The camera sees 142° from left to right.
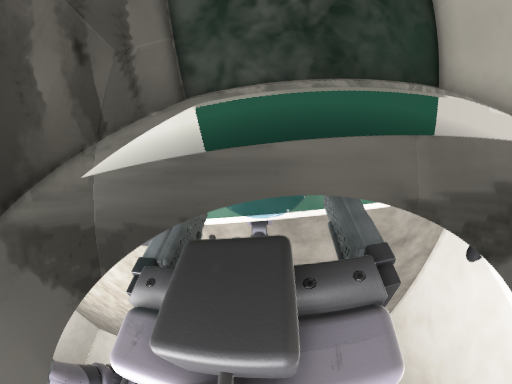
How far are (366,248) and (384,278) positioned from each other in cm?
1.7

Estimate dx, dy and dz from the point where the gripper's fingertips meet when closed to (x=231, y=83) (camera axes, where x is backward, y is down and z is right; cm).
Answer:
(-5.2, -12.5, -3.2)

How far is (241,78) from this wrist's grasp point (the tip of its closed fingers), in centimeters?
13.9

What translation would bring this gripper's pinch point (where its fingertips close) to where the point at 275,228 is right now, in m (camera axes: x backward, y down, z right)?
(-1.290, 0.256, 0.134)

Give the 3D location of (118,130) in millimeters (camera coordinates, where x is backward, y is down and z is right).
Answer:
(-111, -40, -90)

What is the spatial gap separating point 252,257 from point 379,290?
45 mm

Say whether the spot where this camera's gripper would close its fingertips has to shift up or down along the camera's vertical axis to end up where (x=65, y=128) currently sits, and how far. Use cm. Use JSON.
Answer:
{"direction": "up", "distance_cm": 3.5}

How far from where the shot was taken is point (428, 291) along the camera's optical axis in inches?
60.64

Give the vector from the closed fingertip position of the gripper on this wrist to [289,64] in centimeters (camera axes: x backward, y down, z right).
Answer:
(-3.7, -14.2, 3.2)

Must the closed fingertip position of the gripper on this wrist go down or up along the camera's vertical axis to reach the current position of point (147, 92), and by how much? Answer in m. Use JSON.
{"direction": "up", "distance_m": 0.087}

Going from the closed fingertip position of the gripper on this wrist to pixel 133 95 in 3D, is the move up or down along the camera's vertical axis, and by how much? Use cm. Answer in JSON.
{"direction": "up", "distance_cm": 7.6}

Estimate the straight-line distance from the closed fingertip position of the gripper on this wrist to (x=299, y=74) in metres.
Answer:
0.15

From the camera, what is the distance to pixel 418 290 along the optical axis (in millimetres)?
1740

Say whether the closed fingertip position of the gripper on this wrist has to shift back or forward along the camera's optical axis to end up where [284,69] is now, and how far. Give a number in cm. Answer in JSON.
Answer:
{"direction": "forward", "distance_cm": 4.0}

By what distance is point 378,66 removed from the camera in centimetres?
18.3

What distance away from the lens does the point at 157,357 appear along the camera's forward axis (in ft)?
0.14

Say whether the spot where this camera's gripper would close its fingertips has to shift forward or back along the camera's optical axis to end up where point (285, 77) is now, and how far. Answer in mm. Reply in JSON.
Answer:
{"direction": "forward", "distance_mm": 45}

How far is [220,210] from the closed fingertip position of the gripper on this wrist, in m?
0.16

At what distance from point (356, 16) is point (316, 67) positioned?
0.09 metres

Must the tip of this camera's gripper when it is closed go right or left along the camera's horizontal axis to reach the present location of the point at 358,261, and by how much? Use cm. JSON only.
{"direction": "right", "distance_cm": 3.3}
